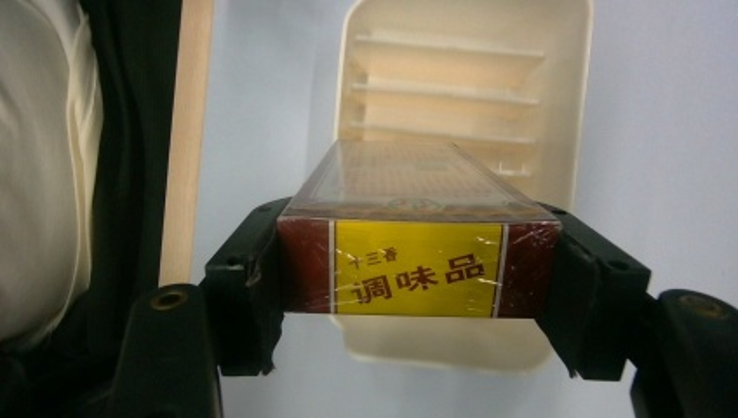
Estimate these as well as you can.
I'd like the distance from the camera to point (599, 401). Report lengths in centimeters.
31.7 centimeters
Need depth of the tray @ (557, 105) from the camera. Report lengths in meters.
0.229 meters
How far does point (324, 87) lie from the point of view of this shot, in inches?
11.9 inches
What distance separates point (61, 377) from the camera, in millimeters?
402 millimeters
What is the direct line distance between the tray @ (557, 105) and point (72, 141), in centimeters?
36.1 centimeters
